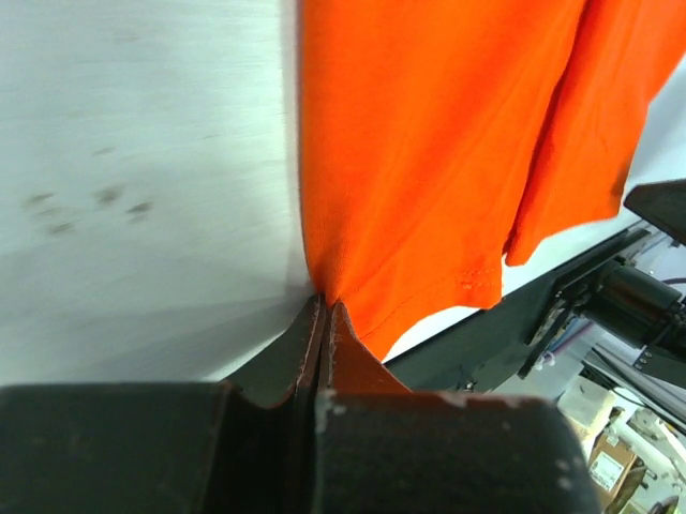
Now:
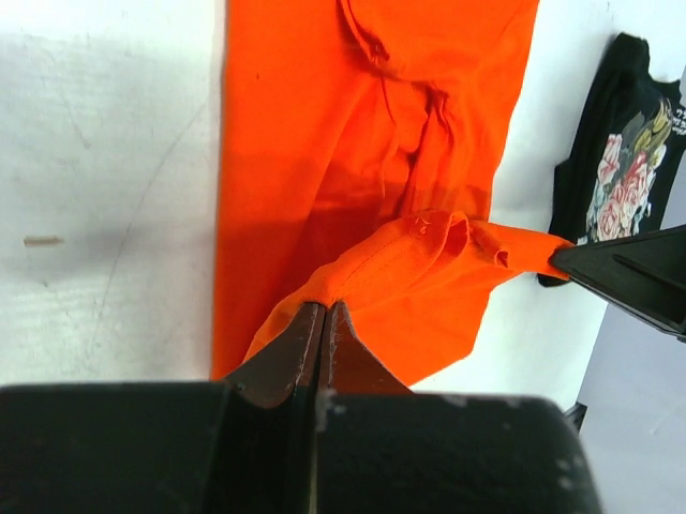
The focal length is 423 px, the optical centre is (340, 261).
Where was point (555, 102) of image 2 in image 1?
out of view
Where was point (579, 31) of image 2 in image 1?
out of view
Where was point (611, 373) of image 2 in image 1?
out of view
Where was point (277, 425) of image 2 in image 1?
on the gripper
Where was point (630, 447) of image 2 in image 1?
out of view
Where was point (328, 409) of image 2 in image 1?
on the gripper
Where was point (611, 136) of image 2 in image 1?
out of view
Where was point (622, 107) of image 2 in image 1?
out of view
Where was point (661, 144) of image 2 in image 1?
out of view
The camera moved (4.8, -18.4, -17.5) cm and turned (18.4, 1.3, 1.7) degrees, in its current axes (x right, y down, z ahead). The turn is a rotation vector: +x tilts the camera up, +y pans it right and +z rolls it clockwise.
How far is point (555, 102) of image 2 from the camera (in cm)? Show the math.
Same point in image 1: out of view, so can't triangulate
Depth ~ 36.6 cm
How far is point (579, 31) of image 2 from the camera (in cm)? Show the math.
Same point in image 1: out of view, so can't triangulate
Depth ~ 35.4 cm
